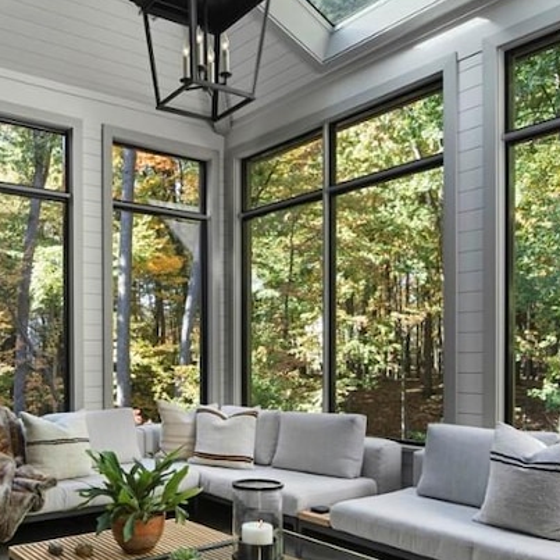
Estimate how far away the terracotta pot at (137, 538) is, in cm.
289.5
